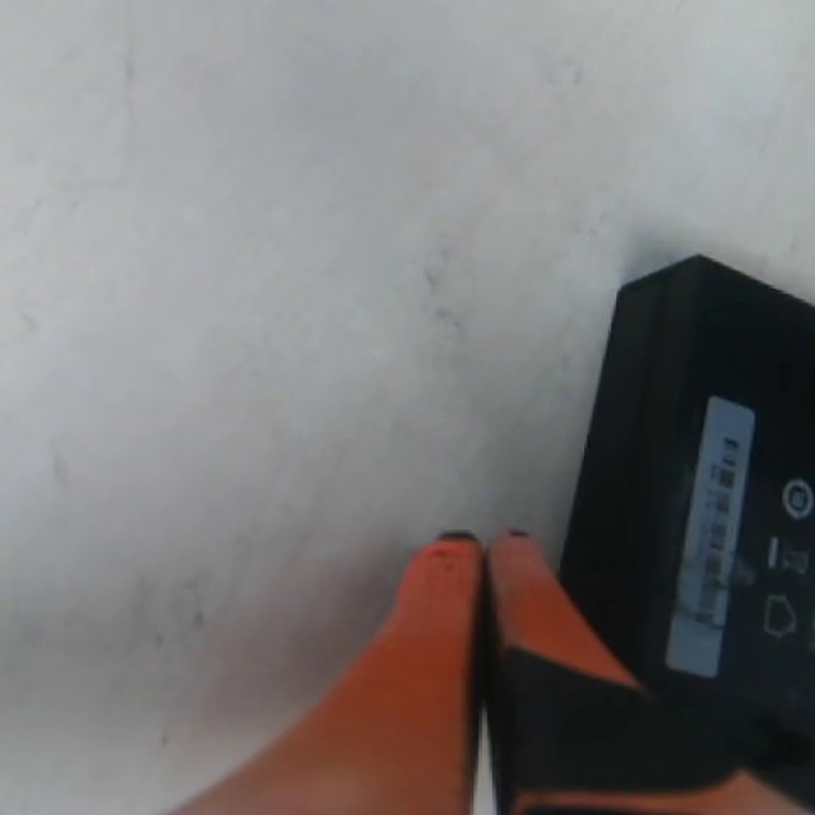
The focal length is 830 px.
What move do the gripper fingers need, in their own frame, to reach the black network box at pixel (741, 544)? Approximately 38 mm right, 4 mm up and 6 mm forward.
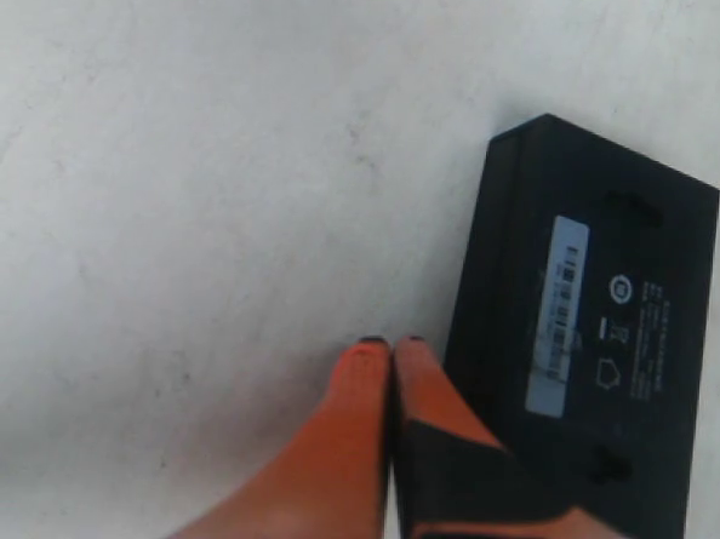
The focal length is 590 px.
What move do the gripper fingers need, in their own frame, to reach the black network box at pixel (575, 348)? Approximately 36 mm right, 6 mm up and 3 mm forward.
